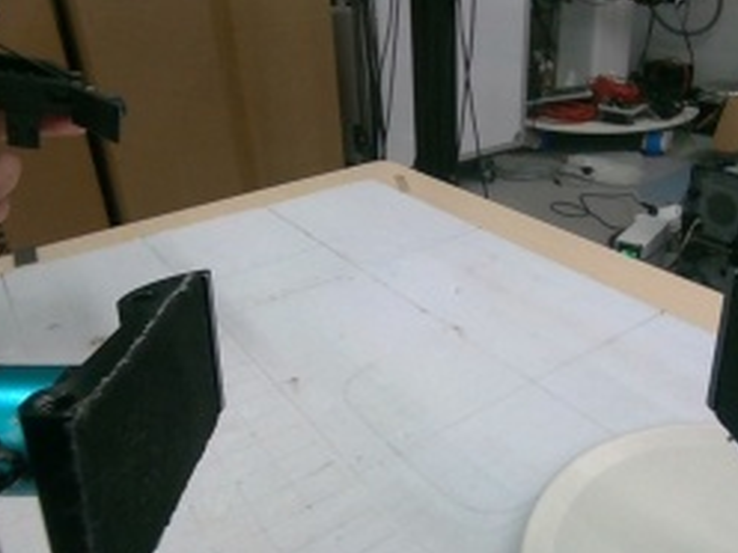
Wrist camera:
Question: How far away does the surface at (638, 518) sit from the point where this was shot, in feet? Digits only.
Answer: 0.9

Question: please estimate depth for the surface at (662, 518)
Use feet. Digits only.
Answer: 0.9

Question: What's the z-distance of the surface at (343, 408) from the camera, in feet? Digits only.
Answer: 1.2

Question: Find the distance between the surface at (322, 60) and the surface at (662, 518). Use feet. Digits only.
Answer: 6.5

Question: Quick one: depth of the surface at (58, 22), in feet? Digits only.
Answer: 5.7

Question: Out of the surface at (322, 60) and the surface at (560, 10), which is closer in?
Answer: surface at (322, 60)

